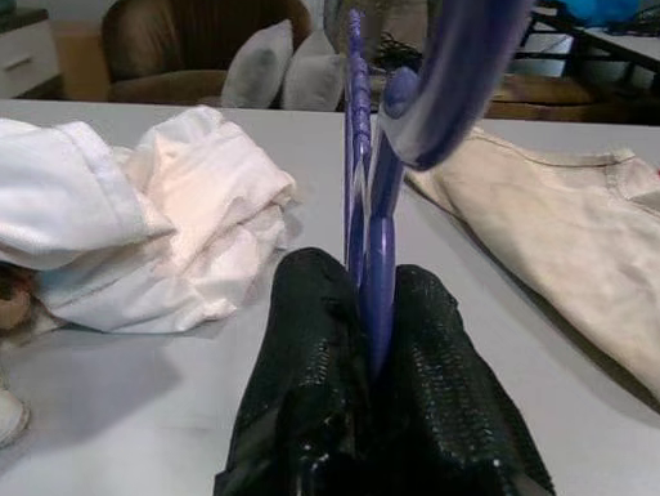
1. closer to camera: the spot at x=233, y=184 or the spot at x=430, y=354?
the spot at x=430, y=354
2. Tell me the distance between the spot at x=430, y=354 and the spot at x=88, y=481. Roughly is fine.
21 cm
3. Is the spot at x=620, y=338 located more distant from the camera compared to the spot at x=634, y=214? True or false?
false
4. Range to the spot at x=295, y=182? Roughly is fine.
46 cm
5. How far does the spot at x=596, y=296 sit from the spot at x=233, y=184? Roughly is fine.
26 cm
6. From the camera's point of view, is the spot at x=88, y=481 or the spot at x=596, y=296 farther away?
the spot at x=596, y=296
